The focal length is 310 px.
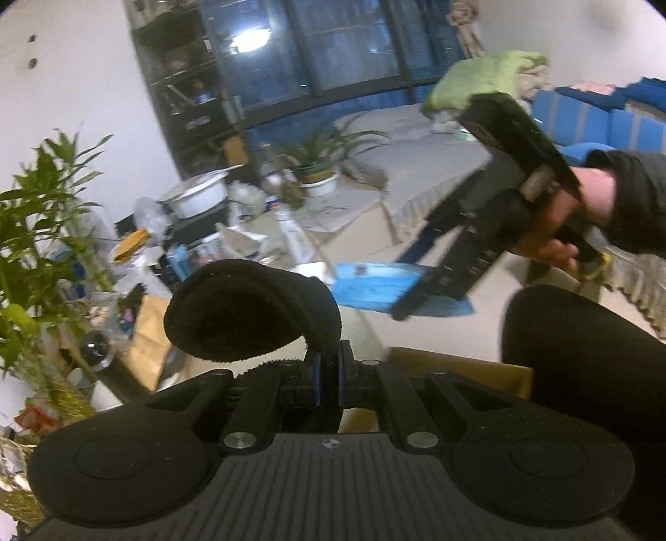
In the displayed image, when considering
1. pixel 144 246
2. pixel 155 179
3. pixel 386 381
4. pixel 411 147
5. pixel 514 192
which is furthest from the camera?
pixel 411 147

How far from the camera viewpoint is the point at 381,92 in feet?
6.884

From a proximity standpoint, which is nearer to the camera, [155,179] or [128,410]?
[128,410]

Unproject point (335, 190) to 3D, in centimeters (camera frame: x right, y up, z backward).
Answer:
(3.3, 53.3, -185.2)

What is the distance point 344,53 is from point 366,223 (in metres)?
1.466

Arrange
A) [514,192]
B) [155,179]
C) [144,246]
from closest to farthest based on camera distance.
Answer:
[514,192] < [144,246] < [155,179]

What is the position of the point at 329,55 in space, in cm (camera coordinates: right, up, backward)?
(-0.7, 165.9, -187.6)

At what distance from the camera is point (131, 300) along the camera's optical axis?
72.5 cm

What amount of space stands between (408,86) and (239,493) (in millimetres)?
2679

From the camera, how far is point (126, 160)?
3.972 feet

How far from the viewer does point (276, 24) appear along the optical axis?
1.669 metres

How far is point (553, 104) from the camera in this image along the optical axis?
129.6 centimetres

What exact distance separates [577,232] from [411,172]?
1403 millimetres

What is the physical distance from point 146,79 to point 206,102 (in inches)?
14.23

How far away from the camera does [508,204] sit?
0.520 feet

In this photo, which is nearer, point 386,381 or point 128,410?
point 128,410

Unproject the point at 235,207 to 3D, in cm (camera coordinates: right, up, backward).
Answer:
(-38.3, 28.2, -119.2)

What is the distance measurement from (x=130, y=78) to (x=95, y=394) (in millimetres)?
1395

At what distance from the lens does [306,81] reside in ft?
6.379

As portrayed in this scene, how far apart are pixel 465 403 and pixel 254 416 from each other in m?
0.054

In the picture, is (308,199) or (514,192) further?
(308,199)

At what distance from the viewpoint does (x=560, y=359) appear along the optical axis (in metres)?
0.265

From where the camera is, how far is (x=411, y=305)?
0.698 ft
